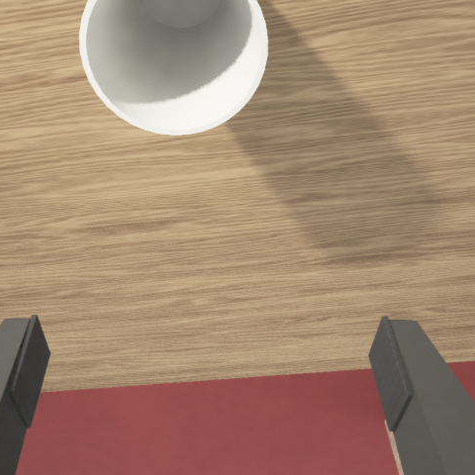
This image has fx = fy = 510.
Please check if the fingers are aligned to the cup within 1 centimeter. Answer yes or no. no
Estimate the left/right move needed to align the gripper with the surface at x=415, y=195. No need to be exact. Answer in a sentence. The left/right displacement of the surface at x=415, y=195 relative to the tool tip is 17 centimeters to the right.
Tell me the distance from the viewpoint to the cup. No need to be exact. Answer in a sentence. Looking through the camera, the cup is about 30 centimeters away.
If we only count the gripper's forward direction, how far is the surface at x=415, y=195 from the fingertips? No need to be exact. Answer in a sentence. The forward distance from the fingertips along the gripper's pointing direction to the surface at x=415, y=195 is 26 centimeters.
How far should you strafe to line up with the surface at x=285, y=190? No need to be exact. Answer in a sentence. Centering the tool tip on the surface at x=285, y=190 calls for a sideways translation of 7 centimeters to the right.
